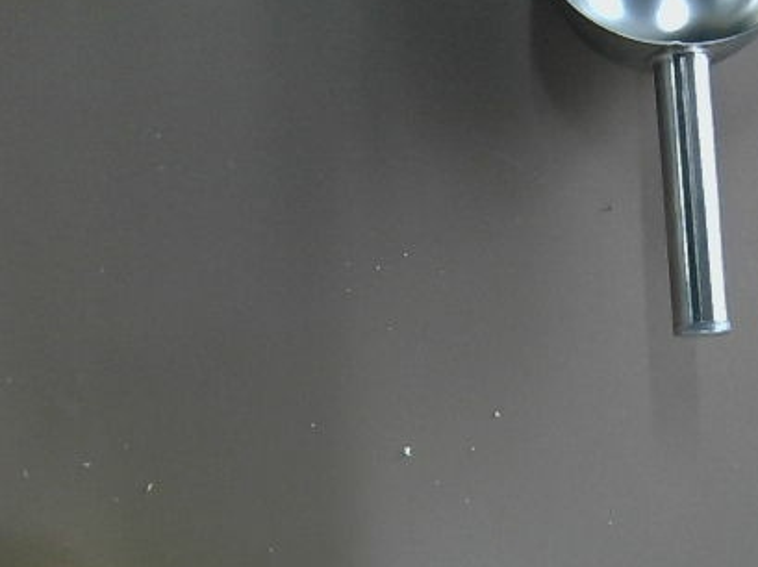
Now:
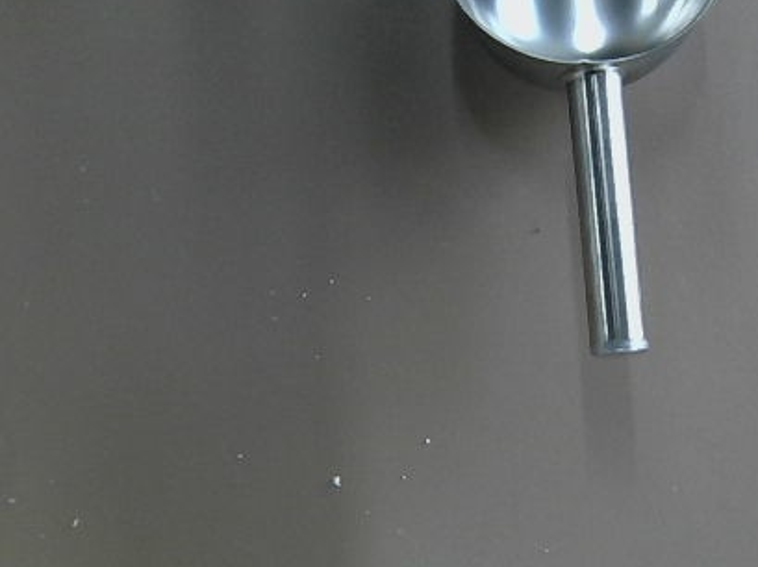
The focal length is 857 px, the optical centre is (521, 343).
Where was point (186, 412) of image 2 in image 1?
[259, 380]
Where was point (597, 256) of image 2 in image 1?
[683, 238]
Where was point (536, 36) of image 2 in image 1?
[622, 14]
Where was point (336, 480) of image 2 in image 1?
[407, 451]
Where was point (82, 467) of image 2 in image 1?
[156, 433]
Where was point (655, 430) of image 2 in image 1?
[719, 408]
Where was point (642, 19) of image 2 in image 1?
[727, 1]
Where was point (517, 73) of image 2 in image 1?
[600, 50]
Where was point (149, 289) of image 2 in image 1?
[224, 258]
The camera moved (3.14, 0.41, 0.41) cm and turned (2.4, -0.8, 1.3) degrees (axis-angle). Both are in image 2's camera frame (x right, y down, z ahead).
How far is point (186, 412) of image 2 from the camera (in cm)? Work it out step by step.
Match in image 1: (259, 380)
Lens distortion: small
Corrected for the turn = (259, 380) rotated by (-2.4, 0.8, -1.3) degrees = (273, 422)
Shift in x = 273 - 186 = 87 px
Pixels from centre = 273 - 521 = -248 px
Depth = (focal length * move right - pixels from centre * move ahead) / shift = (857 * 3.14 - (-248) * 0.41) / 87 = (2690.98 - (-101.68)) / 87 = 2792.66 / 87 = 32.1 cm
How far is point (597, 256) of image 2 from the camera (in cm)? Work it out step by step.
Match in image 1: (683, 238)
Lens distortion: small
Corrected for the turn = (683, 238) rotated by (-2.4, 0.8, -1.3) degrees = (693, 270)
Shift in x = 693 - 597 = 96 px
Pixels from centre = 693 - 521 = 172 px
Depth = (focal length * move right - pixels from centre * move ahead) / shift = (857 * 3.14 - 172 * 0.41) / 96 = (2690.98 - 70.52) / 96 = 2620.46 / 96 = 27.3 cm
